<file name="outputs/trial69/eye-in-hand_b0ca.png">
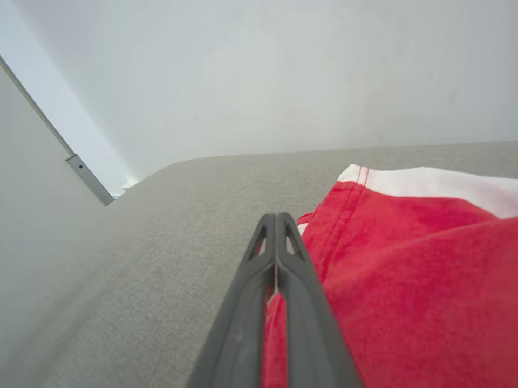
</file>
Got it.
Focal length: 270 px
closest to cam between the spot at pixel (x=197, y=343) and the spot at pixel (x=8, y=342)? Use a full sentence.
Of the spot at pixel (x=197, y=343) and the spot at pixel (x=8, y=342), the shallower in depth is the spot at pixel (x=197, y=343).
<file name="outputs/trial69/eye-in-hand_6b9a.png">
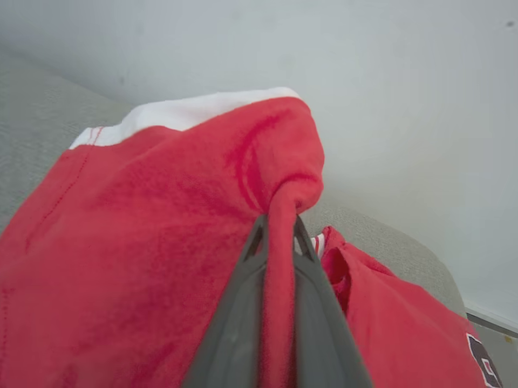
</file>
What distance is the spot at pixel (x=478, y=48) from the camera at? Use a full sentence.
The z-distance from the camera to the spot at pixel (x=478, y=48) is 26.9 cm.
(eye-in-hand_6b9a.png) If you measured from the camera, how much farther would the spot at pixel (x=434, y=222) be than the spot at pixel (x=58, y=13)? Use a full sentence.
Behind the spot at pixel (x=58, y=13), at a greater camera distance, sits the spot at pixel (x=434, y=222), by 5.8 cm.
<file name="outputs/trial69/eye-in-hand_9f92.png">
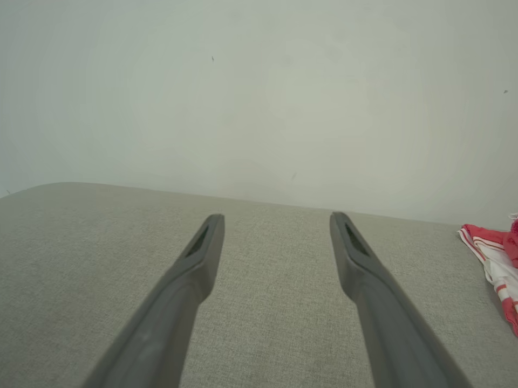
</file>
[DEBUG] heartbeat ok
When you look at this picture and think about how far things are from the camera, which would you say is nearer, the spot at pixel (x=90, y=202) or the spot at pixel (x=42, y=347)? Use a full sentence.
When the spot at pixel (x=90, y=202) and the spot at pixel (x=42, y=347) are compared by distance to the camera, the closer is the spot at pixel (x=42, y=347).
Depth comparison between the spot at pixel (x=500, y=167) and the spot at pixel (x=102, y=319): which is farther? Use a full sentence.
Checking the spot at pixel (x=500, y=167) against the spot at pixel (x=102, y=319), the farther from the camera turns out to be the spot at pixel (x=500, y=167).
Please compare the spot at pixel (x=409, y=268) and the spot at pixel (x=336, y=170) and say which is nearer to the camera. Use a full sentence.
Depth-wise, of the spot at pixel (x=409, y=268) and the spot at pixel (x=336, y=170), the nearer is the spot at pixel (x=409, y=268).
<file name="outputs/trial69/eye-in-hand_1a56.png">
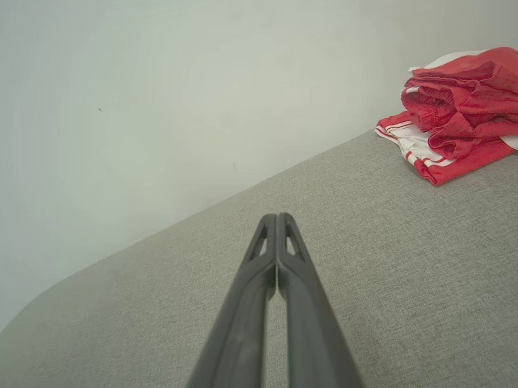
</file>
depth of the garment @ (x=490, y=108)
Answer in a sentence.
The distance between the camera and the garment @ (x=490, y=108) comes out to 22.7 cm.
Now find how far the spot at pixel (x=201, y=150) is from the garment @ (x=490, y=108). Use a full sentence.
The distance separating the garment @ (x=490, y=108) and the spot at pixel (x=201, y=150) is roughly 55.1 cm.
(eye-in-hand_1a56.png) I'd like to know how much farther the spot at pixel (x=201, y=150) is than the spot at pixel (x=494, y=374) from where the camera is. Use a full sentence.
The additional distance from the camera to the spot at pixel (x=201, y=150), beyond the spot at pixel (x=494, y=374), is 53.1 cm.
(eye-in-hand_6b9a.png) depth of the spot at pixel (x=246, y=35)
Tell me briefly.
The depth of the spot at pixel (x=246, y=35) is 33.4 cm.
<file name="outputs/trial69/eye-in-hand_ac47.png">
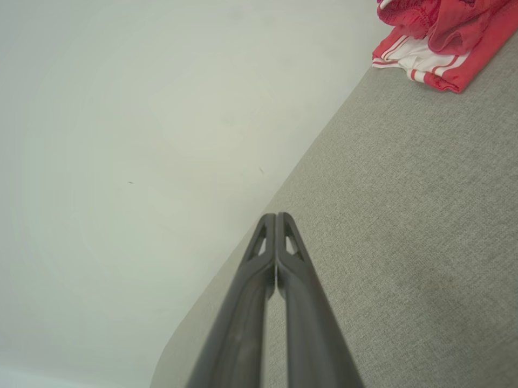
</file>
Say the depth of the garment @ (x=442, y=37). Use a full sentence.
Seen from the camera, the garment @ (x=442, y=37) lies at a depth of 20.0 cm.
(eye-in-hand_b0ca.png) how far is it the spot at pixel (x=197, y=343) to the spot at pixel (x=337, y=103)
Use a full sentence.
The distance separating the spot at pixel (x=197, y=343) and the spot at pixel (x=337, y=103) is roughly 46.0 cm.
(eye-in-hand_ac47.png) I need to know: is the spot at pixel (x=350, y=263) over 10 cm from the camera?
yes
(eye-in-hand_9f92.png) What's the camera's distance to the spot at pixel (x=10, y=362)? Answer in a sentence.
The distance between the camera and the spot at pixel (x=10, y=362) comes out to 21.2 cm.
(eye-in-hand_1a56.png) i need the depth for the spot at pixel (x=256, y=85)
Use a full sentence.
The picture puts the spot at pixel (x=256, y=85) at a depth of 58.5 cm.
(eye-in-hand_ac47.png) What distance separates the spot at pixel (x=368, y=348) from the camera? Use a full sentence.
The camera is separated from the spot at pixel (x=368, y=348) by 16.7 cm.
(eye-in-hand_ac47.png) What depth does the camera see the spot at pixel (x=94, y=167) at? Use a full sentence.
The distance between the lens and the spot at pixel (x=94, y=167) is 63.2 cm.
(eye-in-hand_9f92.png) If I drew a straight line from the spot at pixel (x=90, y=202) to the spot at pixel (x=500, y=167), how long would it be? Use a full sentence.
The distance of the spot at pixel (x=90, y=202) from the spot at pixel (x=500, y=167) is about 78.9 cm.
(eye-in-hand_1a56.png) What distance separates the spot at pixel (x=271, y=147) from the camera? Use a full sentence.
From the lens, the spot at pixel (x=271, y=147) is about 64.1 cm away.
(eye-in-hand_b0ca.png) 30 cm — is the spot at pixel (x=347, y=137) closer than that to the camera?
no
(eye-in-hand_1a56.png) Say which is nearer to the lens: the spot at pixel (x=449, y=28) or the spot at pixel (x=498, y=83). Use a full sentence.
The spot at pixel (x=449, y=28) and the spot at pixel (x=498, y=83) differ in depth, and the closer of them is the spot at pixel (x=498, y=83).
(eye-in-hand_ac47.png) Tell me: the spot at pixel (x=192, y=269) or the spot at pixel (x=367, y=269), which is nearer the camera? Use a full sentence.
Between the spot at pixel (x=192, y=269) and the spot at pixel (x=367, y=269), the one that comes first in depth is the spot at pixel (x=367, y=269).
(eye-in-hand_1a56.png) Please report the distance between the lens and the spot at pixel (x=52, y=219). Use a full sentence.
Along the camera's viewing axis, the spot at pixel (x=52, y=219) is 74.7 cm out.
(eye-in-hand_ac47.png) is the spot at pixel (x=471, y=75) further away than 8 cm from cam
yes
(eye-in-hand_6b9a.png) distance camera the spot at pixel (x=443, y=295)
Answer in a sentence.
The distance between the camera and the spot at pixel (x=443, y=295) comes out to 26.5 cm.
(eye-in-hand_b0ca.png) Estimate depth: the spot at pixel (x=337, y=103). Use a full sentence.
Seen from the camera, the spot at pixel (x=337, y=103) lies at a depth of 49.6 cm.
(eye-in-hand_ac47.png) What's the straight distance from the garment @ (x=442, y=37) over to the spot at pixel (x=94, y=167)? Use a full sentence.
The garment @ (x=442, y=37) and the spot at pixel (x=94, y=167) sit about 67.4 cm from each other.
